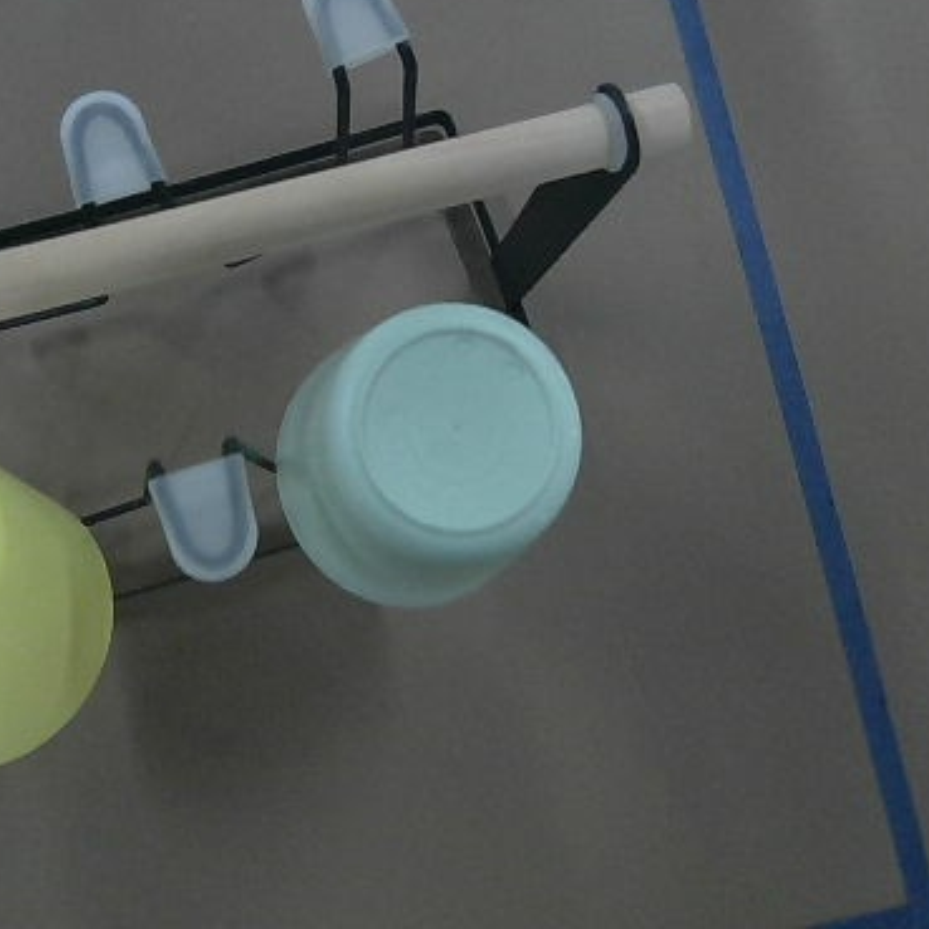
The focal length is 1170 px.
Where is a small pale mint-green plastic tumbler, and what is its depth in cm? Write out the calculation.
Pixel: (431, 439)
Endpoints: (333, 357), (523, 547)
Size in the image = √((523 − 333)² + (547 − 357)²) = 269 px
Real size ≈ 6.0 cm
Distance = focal length × real size / size in the image = 1170 × 6.0 / 269 = 26.1 cm
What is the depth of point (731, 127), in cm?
43.7
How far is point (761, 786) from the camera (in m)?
0.398
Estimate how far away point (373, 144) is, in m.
0.434
